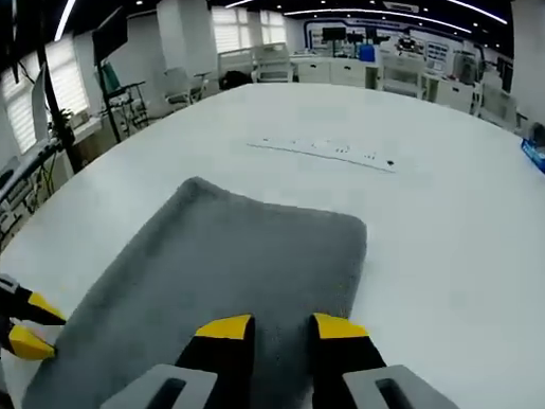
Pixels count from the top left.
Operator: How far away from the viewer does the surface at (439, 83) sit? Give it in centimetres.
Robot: 154.6 cm.
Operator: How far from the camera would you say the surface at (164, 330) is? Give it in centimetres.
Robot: 11.8 cm.
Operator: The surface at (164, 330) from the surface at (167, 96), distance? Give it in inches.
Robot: 135.0 in.
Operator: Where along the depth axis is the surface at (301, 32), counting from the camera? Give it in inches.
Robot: 214.3 in.
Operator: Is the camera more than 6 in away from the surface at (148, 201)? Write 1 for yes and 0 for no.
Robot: 1
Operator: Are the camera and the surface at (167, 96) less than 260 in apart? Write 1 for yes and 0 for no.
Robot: 1
